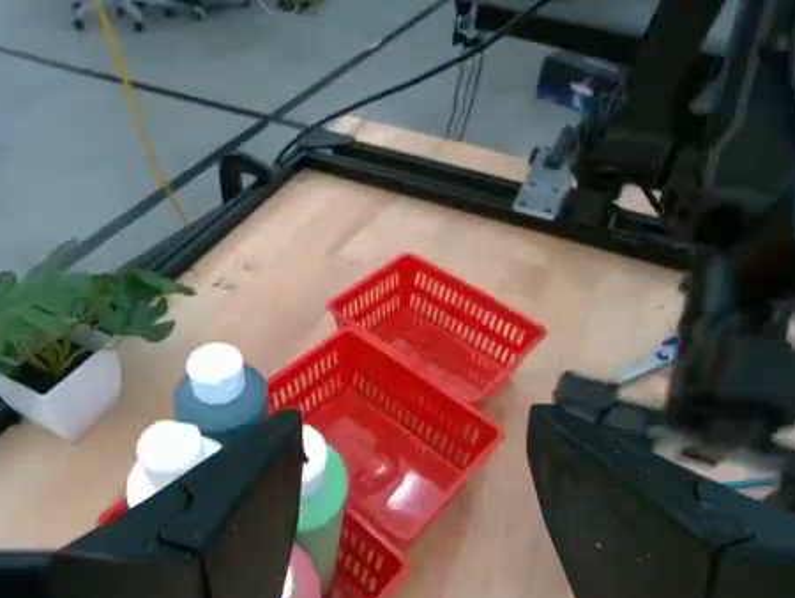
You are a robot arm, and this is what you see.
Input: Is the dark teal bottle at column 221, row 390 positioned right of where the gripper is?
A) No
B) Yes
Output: A)
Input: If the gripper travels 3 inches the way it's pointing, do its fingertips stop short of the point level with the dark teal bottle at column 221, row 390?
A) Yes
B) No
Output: A)
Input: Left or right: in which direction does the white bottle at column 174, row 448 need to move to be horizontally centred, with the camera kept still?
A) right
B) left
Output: A)
